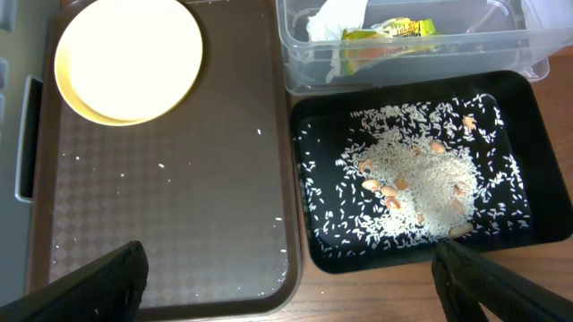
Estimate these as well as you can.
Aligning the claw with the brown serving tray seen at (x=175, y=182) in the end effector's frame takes 12.9 cm to the left and 9.6 cm down.
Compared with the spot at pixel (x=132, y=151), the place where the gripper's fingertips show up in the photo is lower.
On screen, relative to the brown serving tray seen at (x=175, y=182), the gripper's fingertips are lower.
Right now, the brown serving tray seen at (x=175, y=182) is 27.9 cm from the gripper tips.
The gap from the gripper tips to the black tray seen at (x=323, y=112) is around 27.6 cm.
